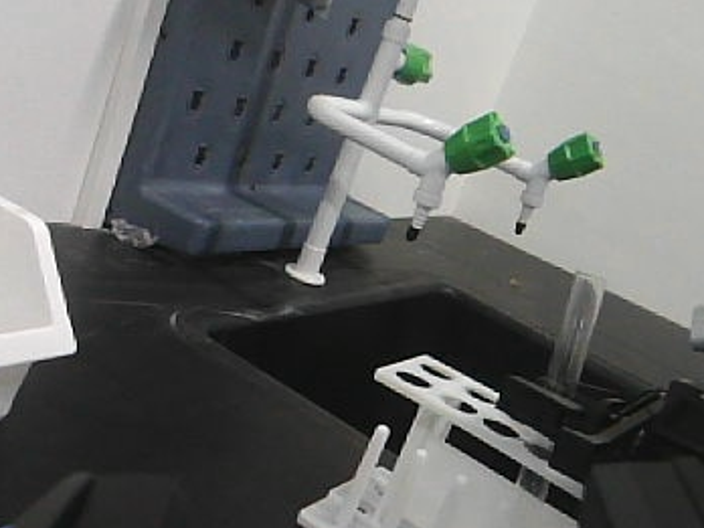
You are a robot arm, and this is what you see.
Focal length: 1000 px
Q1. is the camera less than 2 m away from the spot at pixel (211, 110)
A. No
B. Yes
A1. B. Yes

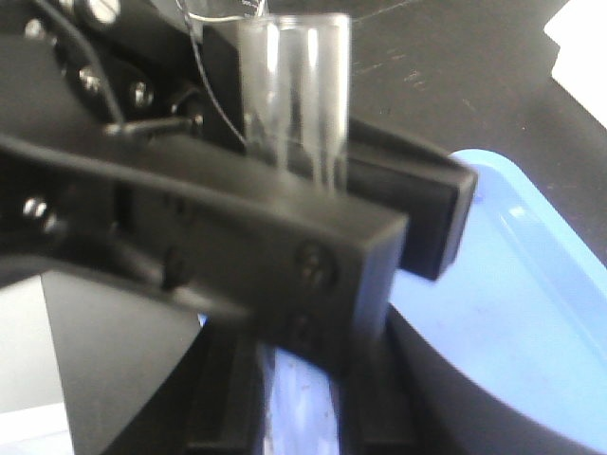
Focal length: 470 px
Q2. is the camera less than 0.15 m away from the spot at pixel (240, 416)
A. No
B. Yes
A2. B. Yes

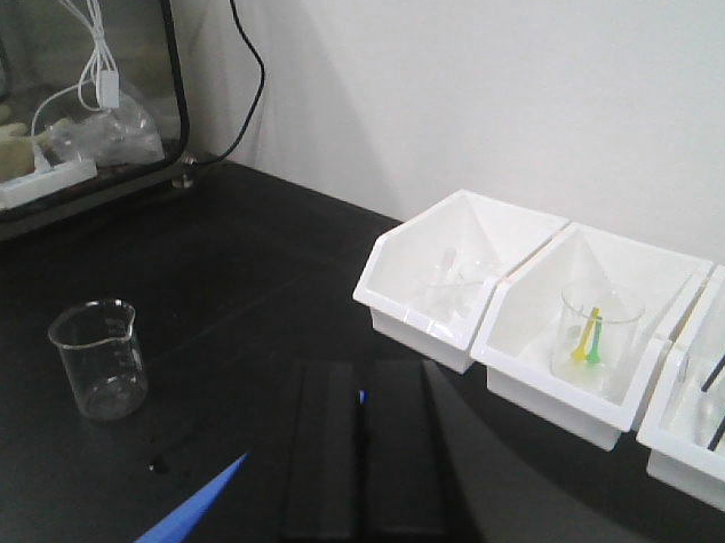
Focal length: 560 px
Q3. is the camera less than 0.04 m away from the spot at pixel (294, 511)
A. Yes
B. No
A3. B. No

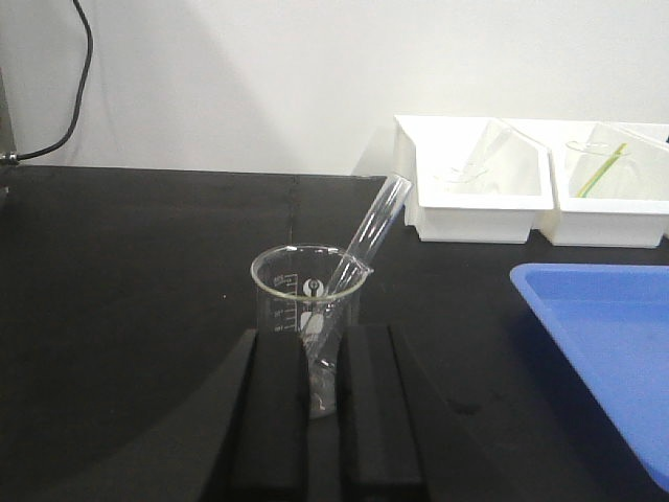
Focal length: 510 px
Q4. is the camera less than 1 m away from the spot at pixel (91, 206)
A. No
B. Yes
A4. B. Yes

